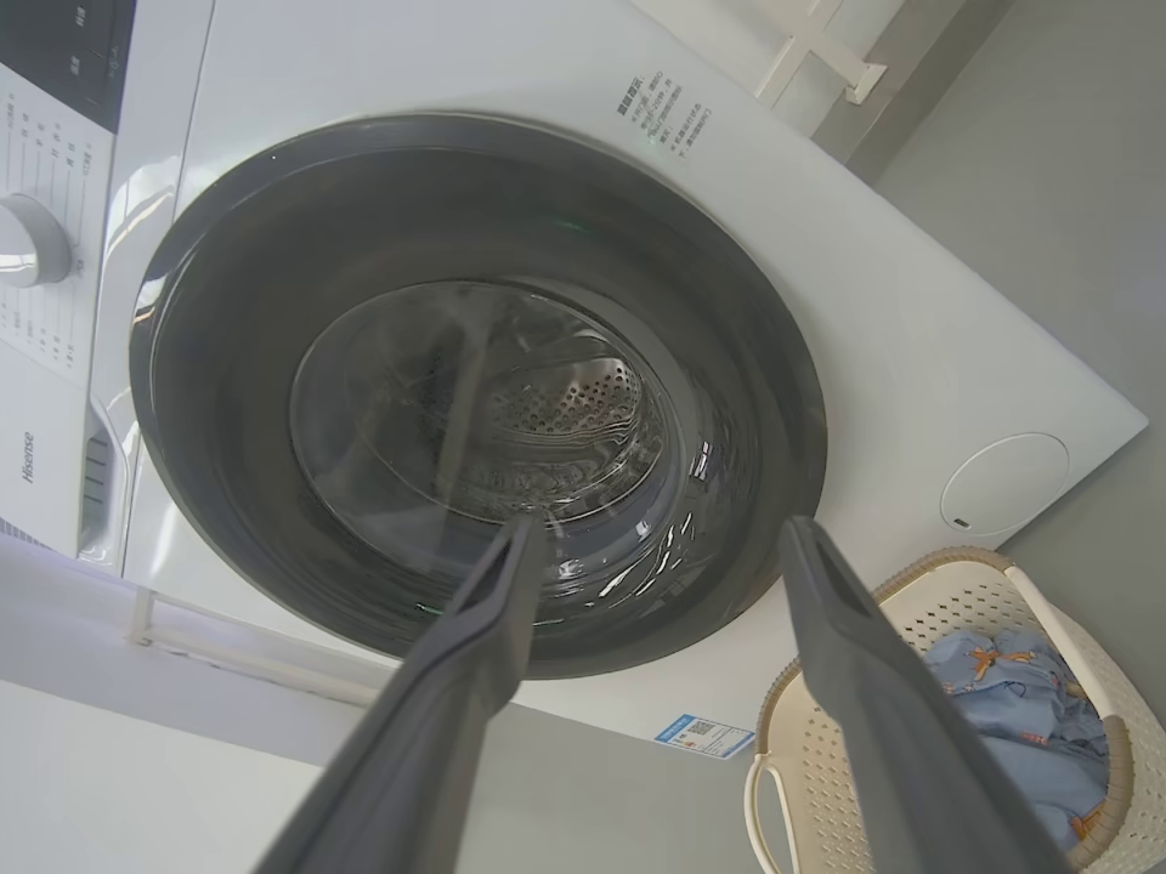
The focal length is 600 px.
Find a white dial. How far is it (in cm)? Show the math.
Position in the image: (17, 242)
Edge pixels: (11, 195), (32, 286)
Span in pixels = √((32 − 11)² + (286 − 195)²) = 93 px
Actual span ≈ 5.3 cm
Distance from the camera = focal length × actual span / span in pixels = 600 × 5.3 / 93 = 34.2 cm
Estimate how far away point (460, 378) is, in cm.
44.5
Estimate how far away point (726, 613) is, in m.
0.497
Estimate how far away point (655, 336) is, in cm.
37.2
